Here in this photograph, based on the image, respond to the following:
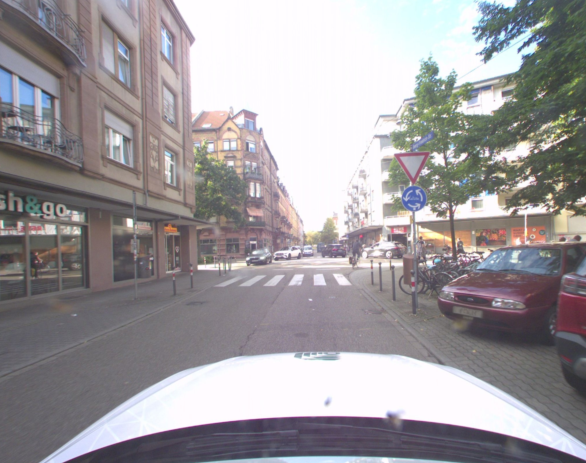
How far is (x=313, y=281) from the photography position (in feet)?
38.7

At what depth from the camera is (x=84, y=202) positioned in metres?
9.51

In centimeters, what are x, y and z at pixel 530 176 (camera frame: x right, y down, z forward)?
(634, -146, 712)

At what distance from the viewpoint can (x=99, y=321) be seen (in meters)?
6.32

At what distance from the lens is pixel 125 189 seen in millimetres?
12726

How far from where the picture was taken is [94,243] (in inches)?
418

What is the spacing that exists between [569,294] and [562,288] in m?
0.19

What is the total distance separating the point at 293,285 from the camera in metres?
10.9

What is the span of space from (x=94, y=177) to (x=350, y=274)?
11.5 m

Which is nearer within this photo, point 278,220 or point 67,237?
point 67,237

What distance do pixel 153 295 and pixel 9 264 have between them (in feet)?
11.4

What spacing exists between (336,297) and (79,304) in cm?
720

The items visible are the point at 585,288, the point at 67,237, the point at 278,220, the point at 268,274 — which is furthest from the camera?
the point at 278,220

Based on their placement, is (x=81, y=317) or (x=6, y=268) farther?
(x=6, y=268)

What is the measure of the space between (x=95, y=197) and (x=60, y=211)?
94 cm

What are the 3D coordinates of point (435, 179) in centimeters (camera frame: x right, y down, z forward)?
(735, -262, 1398)

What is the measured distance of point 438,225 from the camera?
3004 centimetres

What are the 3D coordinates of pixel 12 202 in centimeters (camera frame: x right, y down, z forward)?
(-683, -68, 748)

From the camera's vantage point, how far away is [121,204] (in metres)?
10.5

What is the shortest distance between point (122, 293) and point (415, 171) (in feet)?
32.5

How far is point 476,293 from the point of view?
4061 millimetres

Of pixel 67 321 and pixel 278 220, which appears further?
pixel 278 220

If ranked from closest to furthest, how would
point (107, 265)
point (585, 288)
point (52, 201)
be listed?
point (585, 288) < point (52, 201) < point (107, 265)
